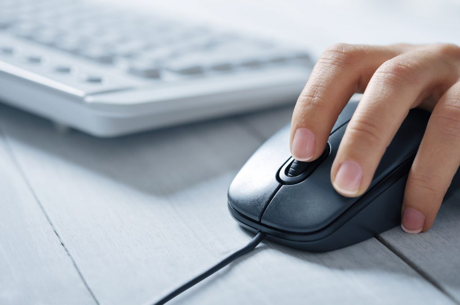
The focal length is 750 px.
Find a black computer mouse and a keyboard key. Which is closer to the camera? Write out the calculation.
Black computer mouse: at (313, 193), depth ≈ 29.5 cm
Keyboard key: at (145, 70), depth ≈ 38.2 cm
Comparison: 29.5 < 38.2
Closer: black computer mouse
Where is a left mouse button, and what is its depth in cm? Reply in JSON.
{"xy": [259, 177], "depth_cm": 31.1}
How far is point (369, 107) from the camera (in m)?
0.29
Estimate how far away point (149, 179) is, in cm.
35.2
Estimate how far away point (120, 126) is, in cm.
35.9
